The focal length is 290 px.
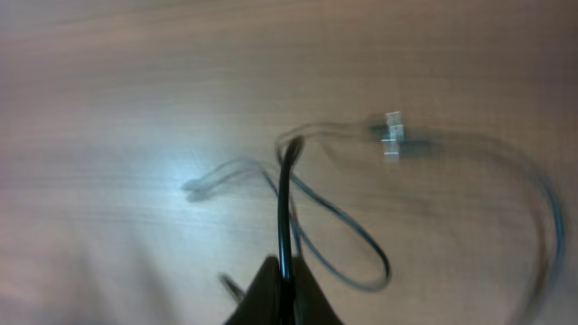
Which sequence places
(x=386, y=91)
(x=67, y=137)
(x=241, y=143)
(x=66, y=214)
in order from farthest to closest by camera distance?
1. (x=67, y=137)
2. (x=66, y=214)
3. (x=241, y=143)
4. (x=386, y=91)

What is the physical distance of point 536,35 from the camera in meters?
0.257

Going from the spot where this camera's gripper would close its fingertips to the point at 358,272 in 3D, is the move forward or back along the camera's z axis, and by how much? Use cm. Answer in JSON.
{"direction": "forward", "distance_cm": 15.7}

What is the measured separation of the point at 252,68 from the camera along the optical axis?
338 mm

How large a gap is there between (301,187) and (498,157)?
17.0cm

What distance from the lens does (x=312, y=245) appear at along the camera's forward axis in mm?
268

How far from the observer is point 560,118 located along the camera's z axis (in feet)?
0.775

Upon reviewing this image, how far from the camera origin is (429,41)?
284 mm

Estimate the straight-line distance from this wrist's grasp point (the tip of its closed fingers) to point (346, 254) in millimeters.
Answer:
178

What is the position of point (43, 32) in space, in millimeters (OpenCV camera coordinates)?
(-399, -214, 477)

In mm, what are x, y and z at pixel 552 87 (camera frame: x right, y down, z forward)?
(223, -63, 243)

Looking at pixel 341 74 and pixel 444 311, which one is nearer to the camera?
pixel 444 311

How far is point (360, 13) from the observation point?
0.314 meters

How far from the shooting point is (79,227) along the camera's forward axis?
1.163 ft

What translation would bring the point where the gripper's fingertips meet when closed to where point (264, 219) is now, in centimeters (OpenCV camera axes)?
(-2.1, 2.2, 19.3)

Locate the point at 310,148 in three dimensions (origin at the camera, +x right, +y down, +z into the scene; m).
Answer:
(0.024, -0.013, 0.293)

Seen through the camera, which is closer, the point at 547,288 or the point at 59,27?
the point at 547,288

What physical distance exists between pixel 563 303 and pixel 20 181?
0.608 metres

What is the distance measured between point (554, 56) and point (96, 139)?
503 mm

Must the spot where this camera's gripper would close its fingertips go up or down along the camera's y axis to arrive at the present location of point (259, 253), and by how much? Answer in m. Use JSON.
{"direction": "down", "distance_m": 0.053}

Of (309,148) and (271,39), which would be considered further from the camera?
(271,39)

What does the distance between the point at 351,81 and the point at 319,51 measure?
5.3 centimetres

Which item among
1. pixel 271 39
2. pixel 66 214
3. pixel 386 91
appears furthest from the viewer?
pixel 66 214

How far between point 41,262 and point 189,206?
0.704ft

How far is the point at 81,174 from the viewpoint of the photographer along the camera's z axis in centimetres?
37.5

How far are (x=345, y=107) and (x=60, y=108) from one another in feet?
1.339

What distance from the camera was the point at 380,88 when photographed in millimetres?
287
